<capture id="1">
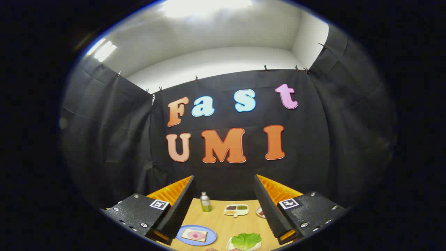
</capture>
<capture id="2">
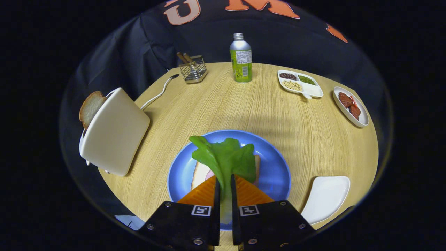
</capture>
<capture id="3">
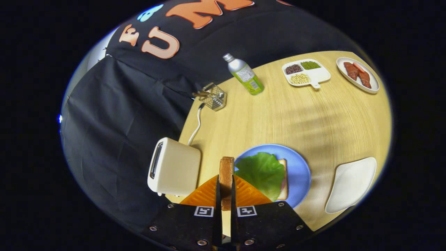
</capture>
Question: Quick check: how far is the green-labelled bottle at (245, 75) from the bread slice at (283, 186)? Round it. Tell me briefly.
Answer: Straight line: 37 centimetres.

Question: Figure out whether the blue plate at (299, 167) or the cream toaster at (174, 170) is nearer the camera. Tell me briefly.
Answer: I'd say the blue plate.

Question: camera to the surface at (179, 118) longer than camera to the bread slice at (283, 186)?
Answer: yes

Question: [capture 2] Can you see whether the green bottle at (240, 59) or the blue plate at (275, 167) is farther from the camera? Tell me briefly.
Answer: The green bottle, by depth.

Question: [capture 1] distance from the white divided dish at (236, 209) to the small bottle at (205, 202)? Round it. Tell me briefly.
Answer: About 23 centimetres, straight-line.

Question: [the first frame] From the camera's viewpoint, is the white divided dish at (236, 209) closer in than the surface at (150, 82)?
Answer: yes

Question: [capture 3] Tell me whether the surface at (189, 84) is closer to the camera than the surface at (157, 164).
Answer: no

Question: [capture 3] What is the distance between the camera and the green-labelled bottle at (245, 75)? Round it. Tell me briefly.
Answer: Roughly 32 centimetres from the viewpoint.

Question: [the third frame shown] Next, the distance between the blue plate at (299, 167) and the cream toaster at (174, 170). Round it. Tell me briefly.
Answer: Straight line: 35 centimetres.

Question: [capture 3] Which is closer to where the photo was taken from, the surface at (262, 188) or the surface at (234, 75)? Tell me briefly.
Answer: Pretty sure it's the surface at (262, 188).

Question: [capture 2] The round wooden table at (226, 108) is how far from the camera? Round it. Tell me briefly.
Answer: That's 30 centimetres.

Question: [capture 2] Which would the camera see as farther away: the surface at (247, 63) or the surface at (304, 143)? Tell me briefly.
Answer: The surface at (247, 63), it's more distant.

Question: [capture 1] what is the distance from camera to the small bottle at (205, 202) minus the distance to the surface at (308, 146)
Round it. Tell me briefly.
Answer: About -21 centimetres.

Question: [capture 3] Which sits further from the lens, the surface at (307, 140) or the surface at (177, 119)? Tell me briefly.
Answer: Probably the surface at (177, 119).

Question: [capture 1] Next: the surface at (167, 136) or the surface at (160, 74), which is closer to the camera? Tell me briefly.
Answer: the surface at (167, 136)

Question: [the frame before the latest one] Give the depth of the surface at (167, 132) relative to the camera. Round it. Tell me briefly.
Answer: Close to 28 centimetres.

